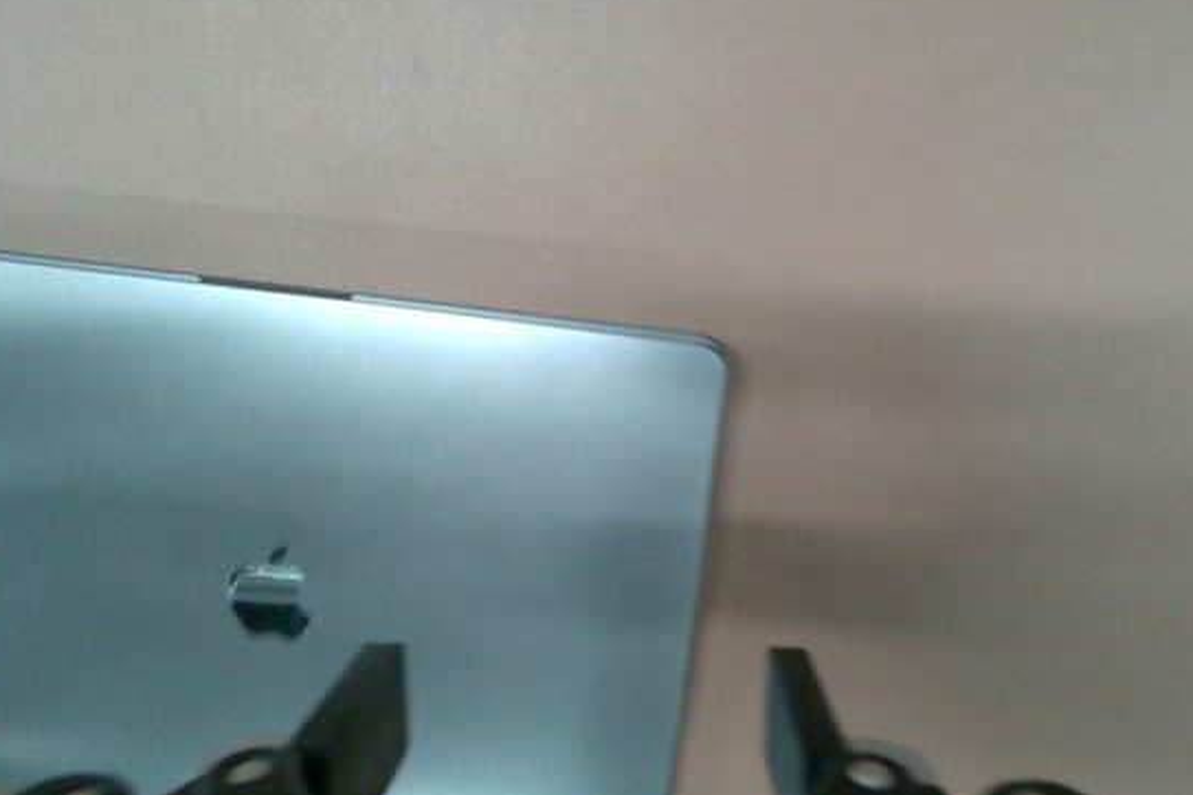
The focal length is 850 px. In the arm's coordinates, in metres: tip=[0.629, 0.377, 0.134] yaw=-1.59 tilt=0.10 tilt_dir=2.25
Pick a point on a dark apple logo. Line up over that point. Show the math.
Dark apple logo: at (262, 591)
Spot straight below the gripper: (639, 484)
Error right in the image: about -0.136 m
Error up in the image: about -0.042 m
Image right, in the arm's axes = (cos(yaw), sin(yaw)) = (cos(-1.59), sin(-1.59)) = (-0.019, -1.000)
Image up, in the arm's axes = (-sin(yaw), cos(yaw)) = (1.000, -0.019)
Move = error right * image right + error up * image up = -0.136 * (-0.019, -1.000) + (-0.042) * (1.000, -0.019) = (-0.039, 0.137) m
New position = tip + move = (0.629, 0.377) + (-0.039, 0.137) = (0.590, 0.514) m
Length of the move = sqrt((-0.039)^2 + 0.137^2) = 0.142 m
Lined up to begin with (within 0.02 m)? 0.142 >= 0.02, so no
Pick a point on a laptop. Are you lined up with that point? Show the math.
Laptop: at (214, 486)
Spot straight below the gripper: (639, 484)
Error right in the image: about -0.150 m
Error up in the image: about -0.002 m
Image right, in the arm's axes = (cos(yaw), sin(yaw)) = (cos(-1.59), sin(-1.59)) = (-0.019, -1.000)
Image up, in the arm's axes = (-sin(yaw), cos(yaw)) = (1.000, -0.019)
Move = error right * image right + error up * image up = -0.150 * (-0.019, -1.000) + (-0.002) * (1.000, -0.019) = (0.001, 0.150) m
New position = tip + move = (0.629, 0.377) + (0.001, 0.150) = (0.630, 0.527) m
Length of the move = sqrt(0.001^2 + 0.150^2) = 0.150 m
Lined up (within 0.02 m)? 0.150 >= 0.02, so no
